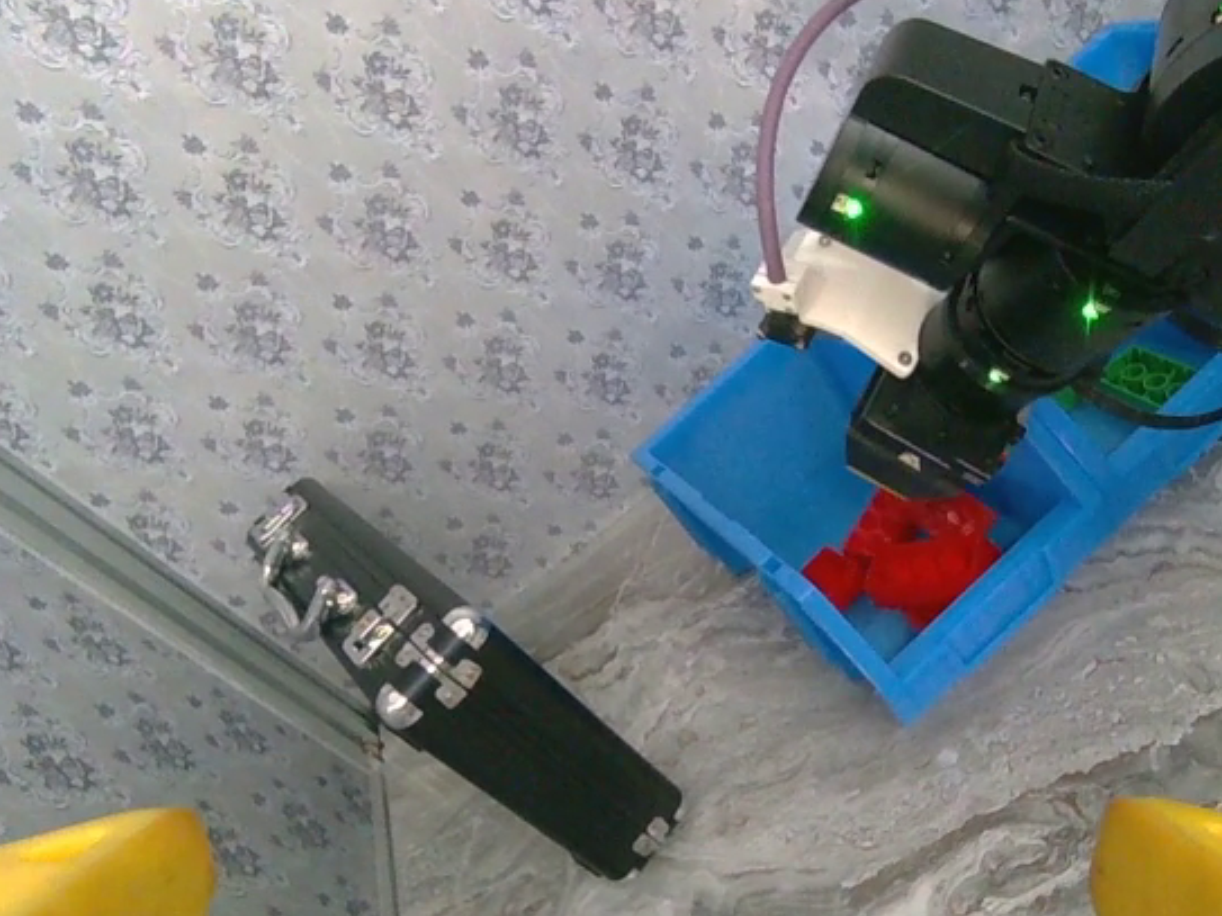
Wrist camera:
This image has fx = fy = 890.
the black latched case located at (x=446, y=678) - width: 6.3 cm.
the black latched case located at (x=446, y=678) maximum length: 32.6 cm.
